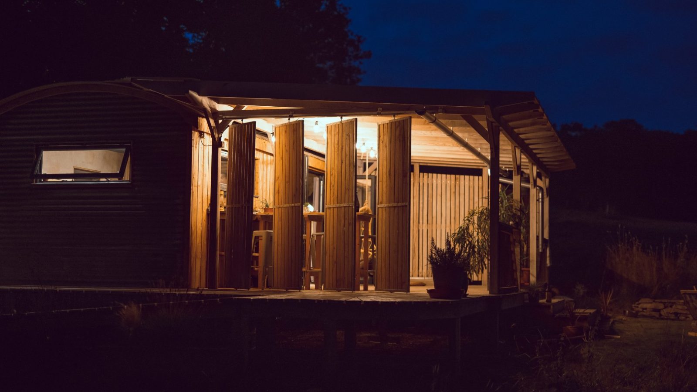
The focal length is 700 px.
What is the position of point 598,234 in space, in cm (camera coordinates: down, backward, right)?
(138, -2462, 883)

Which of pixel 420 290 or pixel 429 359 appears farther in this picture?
pixel 420 290

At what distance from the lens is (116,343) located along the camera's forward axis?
789cm

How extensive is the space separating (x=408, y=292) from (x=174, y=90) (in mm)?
3786

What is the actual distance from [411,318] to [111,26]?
16604 mm

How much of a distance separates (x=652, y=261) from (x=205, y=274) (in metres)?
10.3

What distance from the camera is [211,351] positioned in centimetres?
764

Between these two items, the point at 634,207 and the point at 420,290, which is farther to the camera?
the point at 634,207

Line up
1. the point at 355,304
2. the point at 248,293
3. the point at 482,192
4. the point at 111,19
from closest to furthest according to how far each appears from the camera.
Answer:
the point at 355,304 → the point at 248,293 → the point at 482,192 → the point at 111,19

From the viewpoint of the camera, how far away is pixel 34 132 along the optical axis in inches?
389

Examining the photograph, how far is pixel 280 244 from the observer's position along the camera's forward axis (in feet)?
29.3

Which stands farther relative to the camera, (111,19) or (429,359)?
(111,19)

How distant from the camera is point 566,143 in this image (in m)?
37.5

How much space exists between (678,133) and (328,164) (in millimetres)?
32060

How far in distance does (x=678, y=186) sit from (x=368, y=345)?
26004mm

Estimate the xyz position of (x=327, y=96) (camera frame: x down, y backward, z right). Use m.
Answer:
(-1.20, -8.40, -0.25)

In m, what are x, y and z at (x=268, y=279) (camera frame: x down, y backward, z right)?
(1.13, -9.45, -1.09)

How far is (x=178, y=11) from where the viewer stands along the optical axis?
21906mm

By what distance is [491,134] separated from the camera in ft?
27.6

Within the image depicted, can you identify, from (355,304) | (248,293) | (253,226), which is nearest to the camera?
(355,304)

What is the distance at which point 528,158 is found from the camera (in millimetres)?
11133

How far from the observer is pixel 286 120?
1018 cm

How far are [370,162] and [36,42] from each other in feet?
38.9
